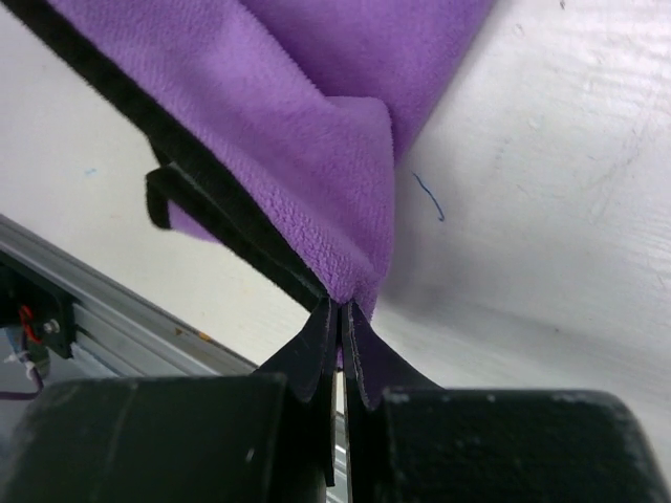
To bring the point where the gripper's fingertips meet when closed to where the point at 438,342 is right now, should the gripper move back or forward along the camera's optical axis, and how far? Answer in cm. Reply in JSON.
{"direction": "forward", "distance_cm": 4.0}

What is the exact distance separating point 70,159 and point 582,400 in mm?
368

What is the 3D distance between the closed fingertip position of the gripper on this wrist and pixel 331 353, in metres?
0.06

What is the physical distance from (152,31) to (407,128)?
100mm

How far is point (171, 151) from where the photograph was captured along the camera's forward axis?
14.3 centimetres

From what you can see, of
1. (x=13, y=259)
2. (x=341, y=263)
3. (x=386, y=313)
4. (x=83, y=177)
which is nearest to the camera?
(x=341, y=263)

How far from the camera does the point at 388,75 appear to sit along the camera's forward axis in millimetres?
159

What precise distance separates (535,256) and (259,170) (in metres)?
0.11

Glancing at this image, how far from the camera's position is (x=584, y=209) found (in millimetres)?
144

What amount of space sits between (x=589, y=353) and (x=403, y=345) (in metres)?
0.08

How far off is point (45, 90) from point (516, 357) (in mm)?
361

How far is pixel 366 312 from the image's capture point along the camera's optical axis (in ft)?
0.47

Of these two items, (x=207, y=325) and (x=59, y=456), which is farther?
(x=207, y=325)

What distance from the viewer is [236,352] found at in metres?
0.27

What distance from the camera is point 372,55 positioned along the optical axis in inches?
6.24

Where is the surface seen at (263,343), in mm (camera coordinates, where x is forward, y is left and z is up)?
(253, 49, -52)

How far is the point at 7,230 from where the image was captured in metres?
0.41

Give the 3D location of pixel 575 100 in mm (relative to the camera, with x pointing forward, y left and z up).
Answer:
(137, -78, 53)

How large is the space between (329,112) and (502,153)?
0.216ft

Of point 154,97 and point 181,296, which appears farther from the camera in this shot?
point 181,296

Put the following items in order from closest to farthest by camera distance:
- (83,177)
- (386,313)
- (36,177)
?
(386,313) → (83,177) → (36,177)

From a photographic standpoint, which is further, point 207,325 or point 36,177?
point 36,177

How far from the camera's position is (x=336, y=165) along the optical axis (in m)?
0.14

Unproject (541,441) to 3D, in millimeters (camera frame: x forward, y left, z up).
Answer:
(31, -15, -14)

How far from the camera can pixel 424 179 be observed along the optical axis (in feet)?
0.56

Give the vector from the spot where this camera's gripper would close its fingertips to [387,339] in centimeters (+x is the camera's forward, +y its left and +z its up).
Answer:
(5.5, -2.3, -2.2)

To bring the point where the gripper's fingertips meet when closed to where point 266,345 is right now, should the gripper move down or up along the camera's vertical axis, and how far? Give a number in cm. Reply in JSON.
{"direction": "down", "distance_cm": 3.5}
